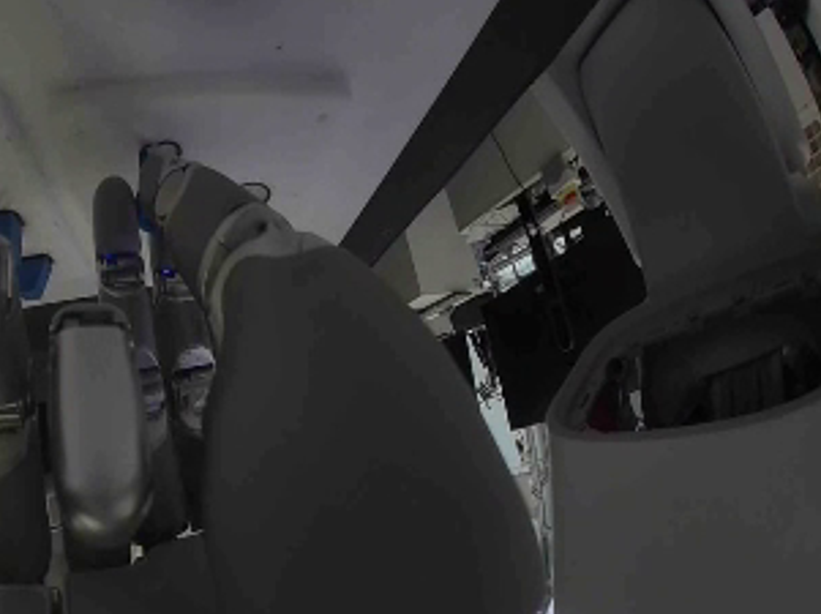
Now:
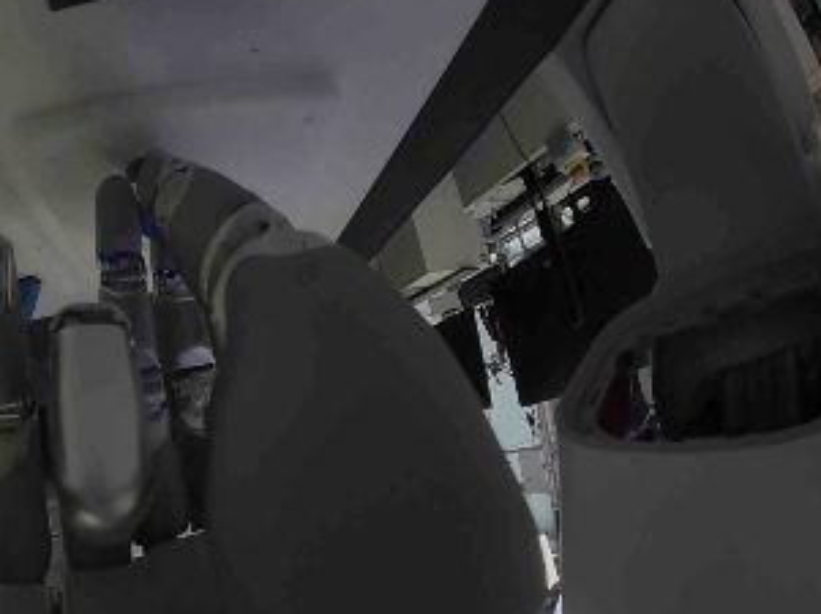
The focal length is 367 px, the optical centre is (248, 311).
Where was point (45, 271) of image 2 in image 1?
[59, 249]
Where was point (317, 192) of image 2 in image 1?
[324, 193]
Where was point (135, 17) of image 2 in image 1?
[173, 5]
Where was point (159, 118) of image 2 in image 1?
[186, 103]
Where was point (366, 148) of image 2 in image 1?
[372, 153]
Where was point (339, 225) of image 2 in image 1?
[341, 229]
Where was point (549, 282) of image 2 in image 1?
[541, 308]
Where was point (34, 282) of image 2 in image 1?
[46, 261]
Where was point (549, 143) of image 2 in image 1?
[544, 170]
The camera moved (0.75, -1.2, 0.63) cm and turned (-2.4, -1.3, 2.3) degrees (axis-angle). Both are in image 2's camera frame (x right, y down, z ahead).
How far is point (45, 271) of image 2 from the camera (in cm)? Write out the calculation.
Same point in image 1: (59, 249)
Lens distortion: too large to triangulate
Depth ≈ 17.5 cm
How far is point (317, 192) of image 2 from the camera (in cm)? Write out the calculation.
Same point in image 1: (324, 193)
Lens distortion: too large to triangulate
Depth ≈ 18.8 cm
